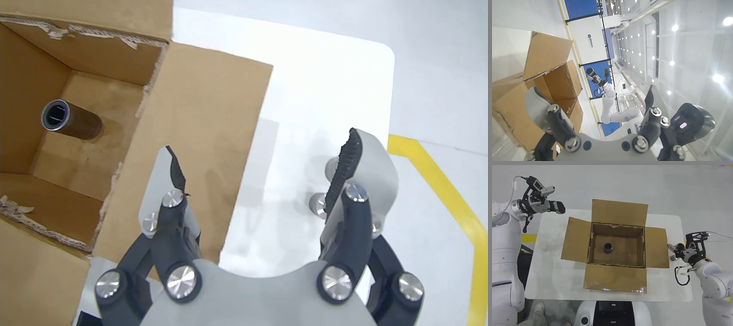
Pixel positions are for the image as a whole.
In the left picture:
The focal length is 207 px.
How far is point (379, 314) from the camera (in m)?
0.060
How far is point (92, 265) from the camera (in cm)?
32.2
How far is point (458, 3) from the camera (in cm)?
114.1
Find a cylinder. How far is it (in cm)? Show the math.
Pixel: (71, 121)
Opposite edges: (65, 135), (78, 106)
Size in the image = √((78 − 65)² + (135 − 106)²) = 32 px
Physical size ≈ 5.0 cm
Distance from the camera = focal length × physical size / size in the image = 207 × 5.0 / 32 = 32.3 cm
